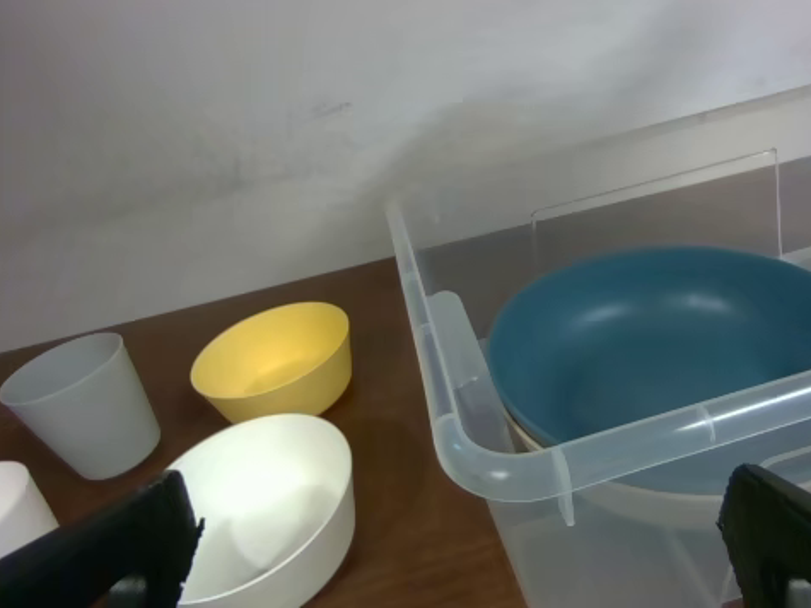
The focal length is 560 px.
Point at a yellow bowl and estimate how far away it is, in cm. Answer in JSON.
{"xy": [275, 366], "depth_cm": 44.7}
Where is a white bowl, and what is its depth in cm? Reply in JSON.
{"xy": [267, 472], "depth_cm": 33.9}
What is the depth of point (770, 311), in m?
0.34
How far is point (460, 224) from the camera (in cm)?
39.3
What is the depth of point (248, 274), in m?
0.63
